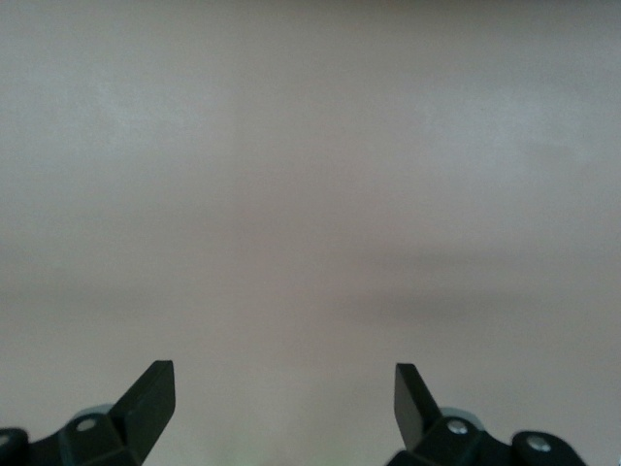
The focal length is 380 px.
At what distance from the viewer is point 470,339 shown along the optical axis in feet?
2.13

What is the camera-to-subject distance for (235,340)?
624 millimetres

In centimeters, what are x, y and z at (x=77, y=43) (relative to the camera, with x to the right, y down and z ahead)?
(-33.8, -27.4, 53.2)

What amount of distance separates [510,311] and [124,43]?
74.5 cm

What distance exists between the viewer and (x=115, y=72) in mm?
542

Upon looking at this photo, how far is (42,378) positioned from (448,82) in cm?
80.9

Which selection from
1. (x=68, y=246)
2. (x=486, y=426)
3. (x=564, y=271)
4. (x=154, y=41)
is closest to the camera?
(x=154, y=41)

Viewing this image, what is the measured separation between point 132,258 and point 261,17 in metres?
0.41

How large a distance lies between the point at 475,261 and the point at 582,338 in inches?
9.95

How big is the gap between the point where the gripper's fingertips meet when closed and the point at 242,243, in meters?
0.45

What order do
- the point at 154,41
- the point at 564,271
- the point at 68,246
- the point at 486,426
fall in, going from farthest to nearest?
the point at 486,426
the point at 564,271
the point at 68,246
the point at 154,41

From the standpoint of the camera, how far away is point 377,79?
0.57 meters

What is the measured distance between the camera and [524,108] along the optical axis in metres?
0.59

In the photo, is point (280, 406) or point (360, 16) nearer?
point (360, 16)

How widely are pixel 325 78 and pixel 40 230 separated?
496mm

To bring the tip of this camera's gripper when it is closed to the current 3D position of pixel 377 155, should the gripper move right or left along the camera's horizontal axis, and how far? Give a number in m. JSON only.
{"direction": "right", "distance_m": 0.112}

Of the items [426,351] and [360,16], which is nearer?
[360,16]

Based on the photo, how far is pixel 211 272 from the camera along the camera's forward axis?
602mm

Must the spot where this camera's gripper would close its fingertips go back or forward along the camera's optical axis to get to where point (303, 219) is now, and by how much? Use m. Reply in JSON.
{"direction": "forward", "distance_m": 0.434}

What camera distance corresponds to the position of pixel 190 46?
0.54 meters

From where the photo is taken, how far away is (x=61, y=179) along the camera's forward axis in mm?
563

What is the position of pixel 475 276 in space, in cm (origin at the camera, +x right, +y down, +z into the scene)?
(27.5, 7.0, 63.1)

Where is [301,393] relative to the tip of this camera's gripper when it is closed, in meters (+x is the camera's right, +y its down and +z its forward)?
(-0.009, 0.216, 0.484)

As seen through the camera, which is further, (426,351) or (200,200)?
(426,351)

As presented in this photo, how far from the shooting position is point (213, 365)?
629 mm

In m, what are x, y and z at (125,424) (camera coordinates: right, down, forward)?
(-0.057, 0.058, 0.113)

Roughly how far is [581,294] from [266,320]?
0.55 m
